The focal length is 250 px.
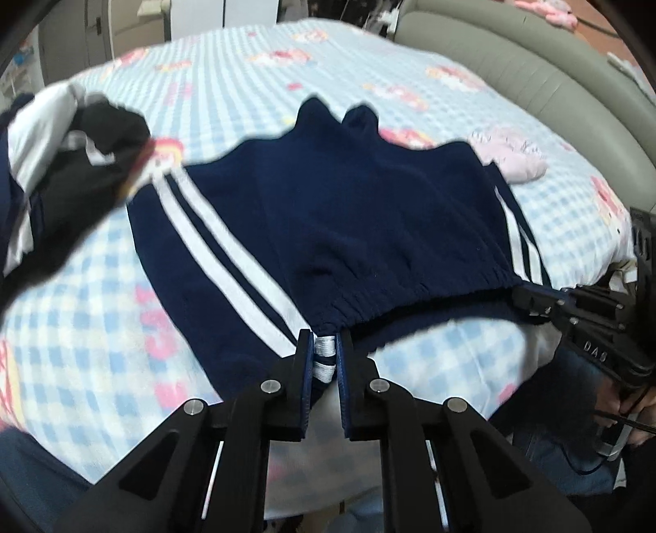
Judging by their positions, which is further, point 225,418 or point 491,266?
point 491,266

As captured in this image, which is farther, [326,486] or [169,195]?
[169,195]

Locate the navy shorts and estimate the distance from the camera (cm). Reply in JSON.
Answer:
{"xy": [336, 213], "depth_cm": 16.4}

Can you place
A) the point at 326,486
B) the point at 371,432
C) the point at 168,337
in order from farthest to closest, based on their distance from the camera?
the point at 168,337
the point at 326,486
the point at 371,432

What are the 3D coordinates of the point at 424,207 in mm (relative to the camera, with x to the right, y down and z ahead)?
(72, -45, 167)

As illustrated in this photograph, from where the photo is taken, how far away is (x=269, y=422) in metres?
0.06

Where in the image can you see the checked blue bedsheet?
(102,295)

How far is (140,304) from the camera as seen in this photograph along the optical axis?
14.7cm

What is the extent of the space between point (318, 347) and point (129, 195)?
229 millimetres

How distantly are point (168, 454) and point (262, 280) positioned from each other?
0.349ft

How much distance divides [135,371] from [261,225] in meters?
0.14

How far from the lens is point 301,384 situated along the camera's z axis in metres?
0.08

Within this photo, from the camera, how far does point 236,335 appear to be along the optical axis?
127mm

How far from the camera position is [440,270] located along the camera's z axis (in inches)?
6.39

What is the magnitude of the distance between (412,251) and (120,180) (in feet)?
0.88

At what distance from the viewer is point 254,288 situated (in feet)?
0.46

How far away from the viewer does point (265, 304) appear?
13.6cm

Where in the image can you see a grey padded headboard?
(533,66)

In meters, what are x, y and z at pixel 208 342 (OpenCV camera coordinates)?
(-0.064, 0.040, 0.124)

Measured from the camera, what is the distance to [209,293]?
13.6 centimetres
